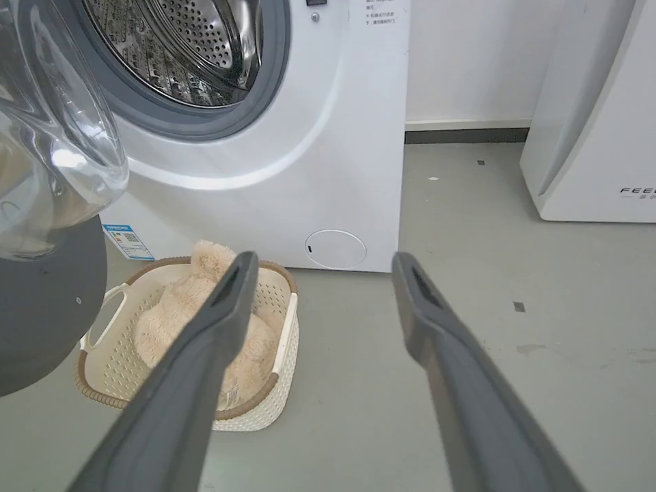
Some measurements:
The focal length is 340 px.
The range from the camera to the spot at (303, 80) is 42cm.
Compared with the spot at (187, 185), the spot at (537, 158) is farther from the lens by 17cm.
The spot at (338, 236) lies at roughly 59cm from the camera.
